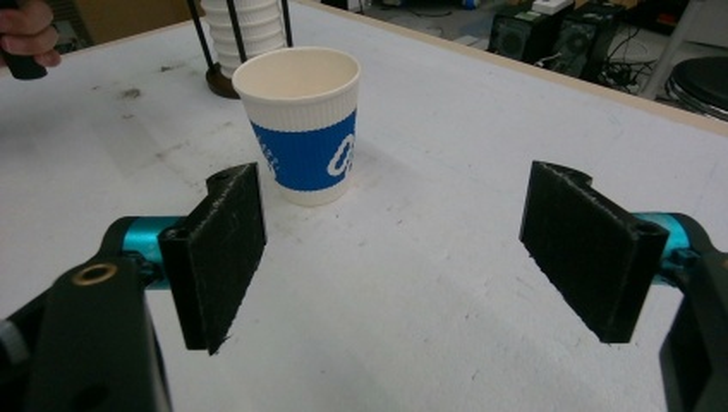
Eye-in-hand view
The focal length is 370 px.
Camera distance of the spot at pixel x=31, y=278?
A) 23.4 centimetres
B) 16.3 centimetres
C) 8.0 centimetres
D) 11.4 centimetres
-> A
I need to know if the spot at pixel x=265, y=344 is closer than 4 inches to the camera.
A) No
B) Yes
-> A
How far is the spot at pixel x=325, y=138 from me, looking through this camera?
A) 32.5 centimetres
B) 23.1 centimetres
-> B
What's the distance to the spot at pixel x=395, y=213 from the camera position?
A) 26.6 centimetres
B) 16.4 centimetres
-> A
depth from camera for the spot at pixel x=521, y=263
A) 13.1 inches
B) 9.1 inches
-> B
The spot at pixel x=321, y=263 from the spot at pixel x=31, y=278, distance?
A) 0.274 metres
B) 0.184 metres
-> B
